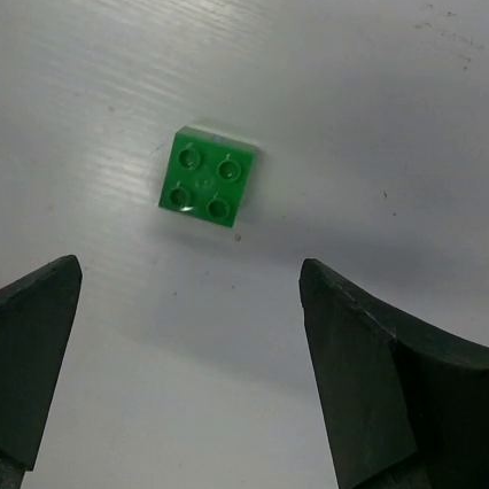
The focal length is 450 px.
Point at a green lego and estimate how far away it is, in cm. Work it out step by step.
Location: (209, 178)
Edges: (168, 164), (245, 187)
Size in the image = √((245 − 168)² + (187 − 164)²) = 80 px
Physical size ≈ 3.2 cm
Distance from the camera = focal length × physical size ÷ size in the image = 450 × 3.2 ÷ 80 = 18.0 cm
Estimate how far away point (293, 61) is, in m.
0.17
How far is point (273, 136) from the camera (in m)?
0.18
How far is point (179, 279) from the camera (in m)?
0.21
